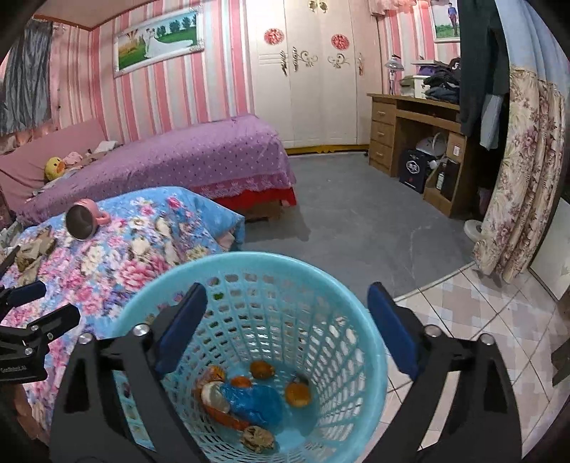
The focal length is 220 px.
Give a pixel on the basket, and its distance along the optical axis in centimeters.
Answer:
(370, 342), 14.3 centimeters

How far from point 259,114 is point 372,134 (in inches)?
46.14

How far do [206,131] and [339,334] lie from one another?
5.232ft

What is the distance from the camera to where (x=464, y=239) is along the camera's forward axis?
0.97 metres

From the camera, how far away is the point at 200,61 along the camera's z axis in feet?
6.82

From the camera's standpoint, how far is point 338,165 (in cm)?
207.7

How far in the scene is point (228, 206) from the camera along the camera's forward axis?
1081 mm

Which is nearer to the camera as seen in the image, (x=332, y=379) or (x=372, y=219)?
(x=332, y=379)

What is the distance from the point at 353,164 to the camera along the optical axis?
2090mm

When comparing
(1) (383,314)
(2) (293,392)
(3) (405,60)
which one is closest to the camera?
(1) (383,314)

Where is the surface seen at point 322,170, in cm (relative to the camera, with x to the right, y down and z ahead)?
(34.7, -51.2, 196.1)

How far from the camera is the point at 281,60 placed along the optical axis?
1.83 m

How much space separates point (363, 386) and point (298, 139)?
247.2 cm

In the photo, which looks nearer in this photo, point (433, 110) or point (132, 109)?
point (433, 110)

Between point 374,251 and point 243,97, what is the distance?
8.289ft

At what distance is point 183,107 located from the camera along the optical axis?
236.1cm

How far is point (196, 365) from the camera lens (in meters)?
0.26

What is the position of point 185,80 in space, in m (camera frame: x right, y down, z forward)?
(-1.283, -1.889, 2.169)
